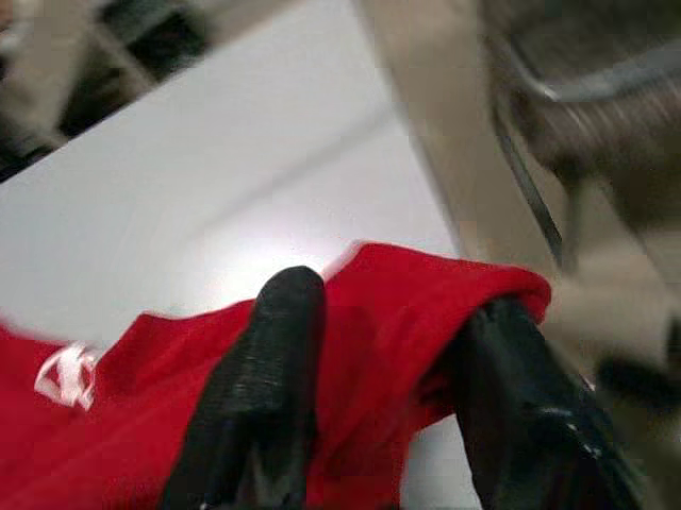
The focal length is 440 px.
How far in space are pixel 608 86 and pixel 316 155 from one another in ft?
1.470

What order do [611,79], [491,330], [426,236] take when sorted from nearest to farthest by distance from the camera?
[491,330] < [426,236] < [611,79]

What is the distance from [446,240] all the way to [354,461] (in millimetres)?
160

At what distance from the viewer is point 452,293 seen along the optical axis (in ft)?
0.236

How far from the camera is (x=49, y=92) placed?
3.228 ft

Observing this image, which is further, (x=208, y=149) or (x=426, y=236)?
(x=208, y=149)

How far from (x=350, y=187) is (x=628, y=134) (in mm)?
451

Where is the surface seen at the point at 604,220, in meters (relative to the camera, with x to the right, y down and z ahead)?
(0.546, -0.076, 0.905)

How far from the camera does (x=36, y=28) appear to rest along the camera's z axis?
100.7cm

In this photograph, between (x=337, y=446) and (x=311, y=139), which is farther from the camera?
(x=311, y=139)

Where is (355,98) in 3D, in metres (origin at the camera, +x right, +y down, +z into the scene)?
(0.009, -0.115, 0.315)

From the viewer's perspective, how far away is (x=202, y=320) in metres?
0.260

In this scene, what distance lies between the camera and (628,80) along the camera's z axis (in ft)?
1.728

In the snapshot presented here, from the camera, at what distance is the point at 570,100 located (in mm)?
590

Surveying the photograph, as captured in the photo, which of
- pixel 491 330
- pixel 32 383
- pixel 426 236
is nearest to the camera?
pixel 491 330

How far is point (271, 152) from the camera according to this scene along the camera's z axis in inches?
12.82

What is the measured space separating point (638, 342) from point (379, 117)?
2.553ft

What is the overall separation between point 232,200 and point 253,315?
256mm

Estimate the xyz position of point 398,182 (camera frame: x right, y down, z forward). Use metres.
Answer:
(0.032, -0.044, 0.257)

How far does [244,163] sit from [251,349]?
0.290 m

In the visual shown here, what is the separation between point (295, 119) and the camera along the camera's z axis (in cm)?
33.5

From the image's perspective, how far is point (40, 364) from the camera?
30.9 centimetres

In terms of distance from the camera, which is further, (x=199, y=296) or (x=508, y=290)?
(x=199, y=296)
